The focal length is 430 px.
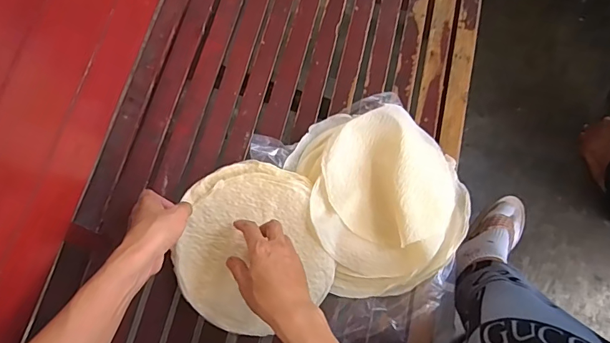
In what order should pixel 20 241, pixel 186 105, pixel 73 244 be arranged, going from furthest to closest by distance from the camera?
1. pixel 186 105
2. pixel 73 244
3. pixel 20 241

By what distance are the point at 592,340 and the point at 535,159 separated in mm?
762

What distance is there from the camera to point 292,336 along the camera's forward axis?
0.390m

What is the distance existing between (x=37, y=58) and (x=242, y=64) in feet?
1.069

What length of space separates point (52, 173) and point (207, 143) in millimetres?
237

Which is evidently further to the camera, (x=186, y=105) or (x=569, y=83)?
(x=569, y=83)

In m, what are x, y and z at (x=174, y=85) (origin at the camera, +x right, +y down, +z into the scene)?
(-0.184, -0.121, 0.614)

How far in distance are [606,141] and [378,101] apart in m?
0.757

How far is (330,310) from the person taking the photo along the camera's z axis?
1.780 feet

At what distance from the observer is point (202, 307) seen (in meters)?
0.529

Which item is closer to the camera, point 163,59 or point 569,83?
point 163,59

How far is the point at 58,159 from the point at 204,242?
0.210 meters

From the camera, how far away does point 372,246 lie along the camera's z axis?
547mm

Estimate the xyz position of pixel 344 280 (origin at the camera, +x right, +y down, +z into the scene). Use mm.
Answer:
(50, 137, 545)

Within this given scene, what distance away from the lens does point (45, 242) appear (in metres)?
0.396

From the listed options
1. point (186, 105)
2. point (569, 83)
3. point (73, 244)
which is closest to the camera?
point (73, 244)

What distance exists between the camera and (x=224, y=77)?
63.1 cm

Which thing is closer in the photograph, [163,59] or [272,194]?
[272,194]

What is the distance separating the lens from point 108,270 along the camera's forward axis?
0.396 m

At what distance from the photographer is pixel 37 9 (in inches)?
13.14

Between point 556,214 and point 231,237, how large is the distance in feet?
2.702

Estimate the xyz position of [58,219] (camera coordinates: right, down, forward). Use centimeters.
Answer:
(-23.2, 4.5, 40.8)

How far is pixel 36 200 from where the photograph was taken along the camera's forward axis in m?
0.375
